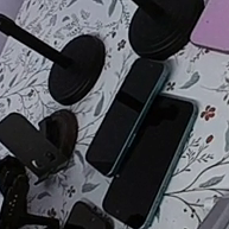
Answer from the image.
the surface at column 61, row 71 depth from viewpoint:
61.0 cm
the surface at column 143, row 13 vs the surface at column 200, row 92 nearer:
The surface at column 200, row 92
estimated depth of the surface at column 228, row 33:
41.9 cm
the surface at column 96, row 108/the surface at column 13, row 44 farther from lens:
The surface at column 13, row 44
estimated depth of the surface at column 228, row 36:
41.7 cm
